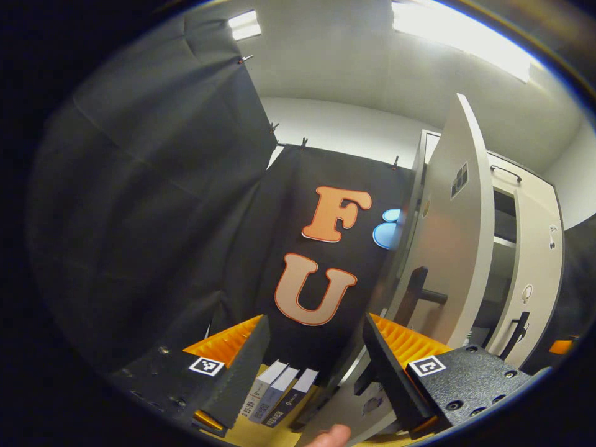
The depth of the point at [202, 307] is 68 centimeters.
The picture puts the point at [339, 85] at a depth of 155 centimeters.
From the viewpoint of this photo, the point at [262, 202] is 96 centimeters away.
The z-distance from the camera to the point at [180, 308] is 59 centimeters.
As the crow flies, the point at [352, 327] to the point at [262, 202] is 76 centimeters.
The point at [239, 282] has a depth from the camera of 80 centimeters.
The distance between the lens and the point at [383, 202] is 85 centimeters.
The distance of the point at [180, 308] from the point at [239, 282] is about 30 centimeters.
